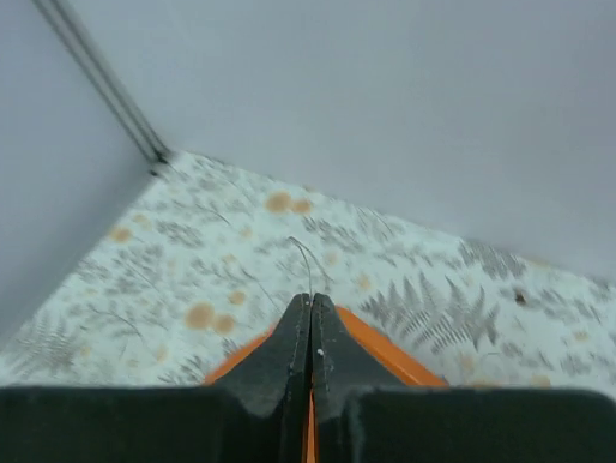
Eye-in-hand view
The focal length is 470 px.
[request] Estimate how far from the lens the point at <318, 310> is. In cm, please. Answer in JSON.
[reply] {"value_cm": 12.6}
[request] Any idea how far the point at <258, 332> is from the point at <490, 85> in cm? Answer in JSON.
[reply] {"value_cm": 37.5}
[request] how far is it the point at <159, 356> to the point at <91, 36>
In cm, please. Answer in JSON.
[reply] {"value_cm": 46.7}
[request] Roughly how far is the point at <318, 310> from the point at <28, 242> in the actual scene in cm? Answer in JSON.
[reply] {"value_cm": 74.8}
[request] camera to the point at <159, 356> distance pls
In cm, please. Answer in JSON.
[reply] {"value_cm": 59.0}
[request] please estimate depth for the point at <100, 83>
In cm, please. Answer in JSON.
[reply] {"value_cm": 73.4}
